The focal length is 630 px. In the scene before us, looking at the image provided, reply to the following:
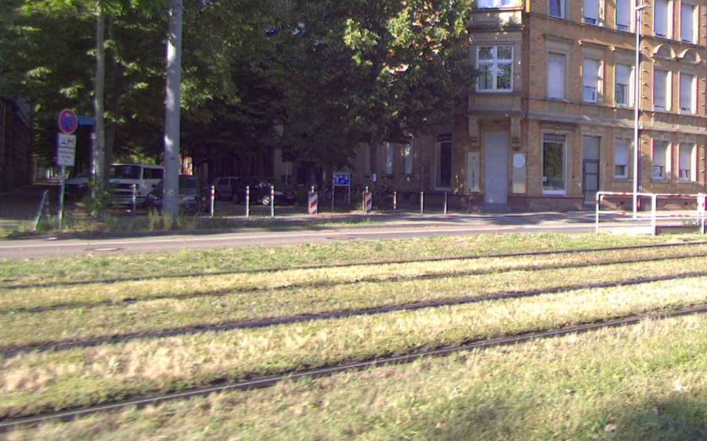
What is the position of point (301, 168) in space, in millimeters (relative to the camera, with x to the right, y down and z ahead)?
(-4033, -3982, 50444)

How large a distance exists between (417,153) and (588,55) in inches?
393

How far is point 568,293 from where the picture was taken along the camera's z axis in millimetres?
6878

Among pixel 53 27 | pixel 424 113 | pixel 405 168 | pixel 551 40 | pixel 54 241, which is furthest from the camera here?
pixel 405 168

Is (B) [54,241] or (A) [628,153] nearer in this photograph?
(B) [54,241]

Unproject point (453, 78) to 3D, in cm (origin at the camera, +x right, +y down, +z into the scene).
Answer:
(430, -586, 2633)

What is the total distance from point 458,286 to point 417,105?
18.9 m

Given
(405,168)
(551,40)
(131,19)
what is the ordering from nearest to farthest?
(131,19) < (551,40) < (405,168)

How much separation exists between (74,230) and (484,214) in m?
14.4

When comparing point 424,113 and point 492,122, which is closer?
point 424,113

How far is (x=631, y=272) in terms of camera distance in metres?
8.31

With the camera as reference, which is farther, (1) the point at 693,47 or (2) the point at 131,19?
(1) the point at 693,47

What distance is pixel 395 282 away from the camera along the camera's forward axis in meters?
7.39

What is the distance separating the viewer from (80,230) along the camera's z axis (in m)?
16.6

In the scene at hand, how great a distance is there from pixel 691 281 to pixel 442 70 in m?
20.1

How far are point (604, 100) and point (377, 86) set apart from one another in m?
13.4

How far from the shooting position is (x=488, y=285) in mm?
7352

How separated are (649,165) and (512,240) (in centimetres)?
2316

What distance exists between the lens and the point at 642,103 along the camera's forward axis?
101 feet

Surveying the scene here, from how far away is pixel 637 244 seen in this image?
1229 centimetres

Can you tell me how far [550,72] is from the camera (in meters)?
28.7

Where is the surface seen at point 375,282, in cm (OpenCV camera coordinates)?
(28, 72, 765)

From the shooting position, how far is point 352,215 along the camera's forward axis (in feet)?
73.6
